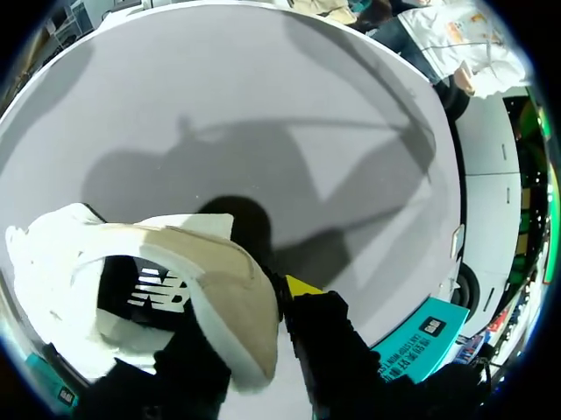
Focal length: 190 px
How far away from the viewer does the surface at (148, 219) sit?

~0.135 m

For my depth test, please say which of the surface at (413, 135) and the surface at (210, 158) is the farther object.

the surface at (413, 135)

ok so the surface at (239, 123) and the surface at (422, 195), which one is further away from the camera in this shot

the surface at (422, 195)

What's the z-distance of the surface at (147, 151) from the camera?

~0.133 m

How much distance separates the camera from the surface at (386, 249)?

~0.230 m

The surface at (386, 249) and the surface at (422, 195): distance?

~0.148 m

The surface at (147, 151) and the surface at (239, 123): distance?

~0.091 m

